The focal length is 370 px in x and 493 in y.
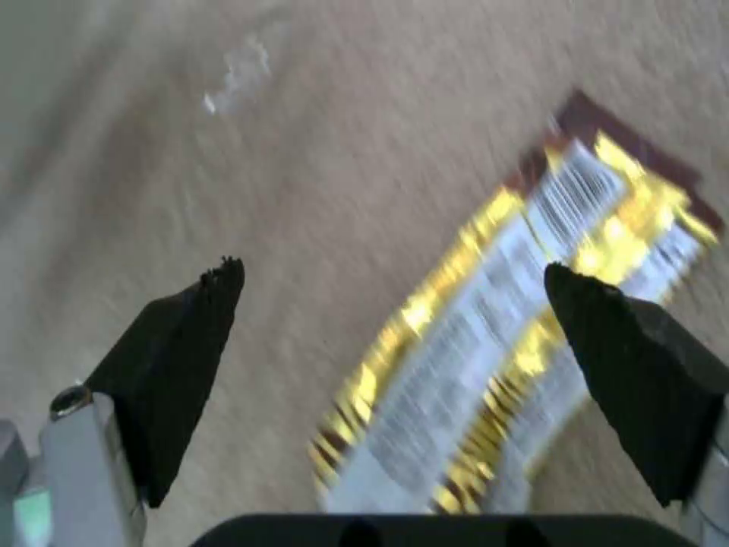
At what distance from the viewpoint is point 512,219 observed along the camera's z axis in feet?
0.553

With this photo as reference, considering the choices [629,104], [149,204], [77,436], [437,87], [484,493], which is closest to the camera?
[77,436]

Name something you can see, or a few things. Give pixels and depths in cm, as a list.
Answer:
- snack wrapper (487, 349): 15.1 cm

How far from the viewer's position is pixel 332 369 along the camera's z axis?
0.191 m

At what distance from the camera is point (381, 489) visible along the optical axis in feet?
0.443

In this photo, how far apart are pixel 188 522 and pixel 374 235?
0.489 feet

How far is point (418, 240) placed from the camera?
20.0 centimetres

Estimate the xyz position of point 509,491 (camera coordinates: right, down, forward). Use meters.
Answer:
(0.054, 0.060, 0.137)

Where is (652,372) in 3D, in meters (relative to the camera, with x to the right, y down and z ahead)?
(0.064, 0.016, 0.081)

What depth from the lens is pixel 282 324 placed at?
0.209m

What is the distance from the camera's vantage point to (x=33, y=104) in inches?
14.81

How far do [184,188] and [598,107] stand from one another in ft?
0.862

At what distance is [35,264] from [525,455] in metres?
0.362

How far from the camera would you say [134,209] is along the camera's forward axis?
0.910 ft

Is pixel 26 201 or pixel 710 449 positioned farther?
pixel 26 201

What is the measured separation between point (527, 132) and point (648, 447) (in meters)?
0.150

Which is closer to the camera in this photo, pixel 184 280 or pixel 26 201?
pixel 184 280

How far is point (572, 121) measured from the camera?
0.181 m
